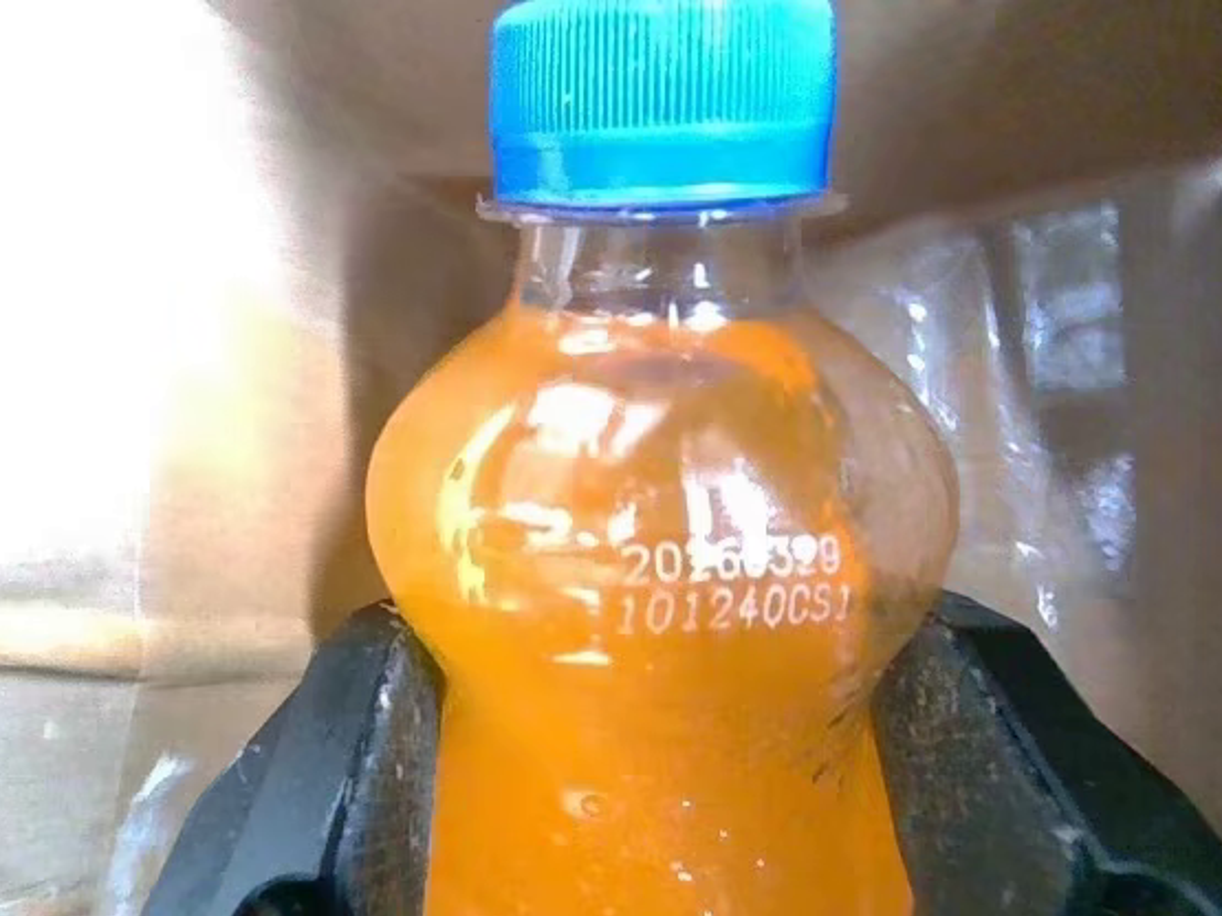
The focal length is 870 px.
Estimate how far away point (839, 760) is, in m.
0.082
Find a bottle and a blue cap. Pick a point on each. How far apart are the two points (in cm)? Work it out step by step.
Bottle: at (663, 518), depth ~ 7.2 cm
Blue cap: at (628, 104), depth ~ 6.8 cm
Difference in the image plane ~ 3.2 cm
Depth difference = 7.2 - 6.8 = 0.4 cm
Total distance = sqrt(difference in the image plane**2 + depth difference**2) = sqrt(3.2**2 + 0.4**2) = 3.2 cm
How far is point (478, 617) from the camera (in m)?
0.078
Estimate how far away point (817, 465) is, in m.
0.073
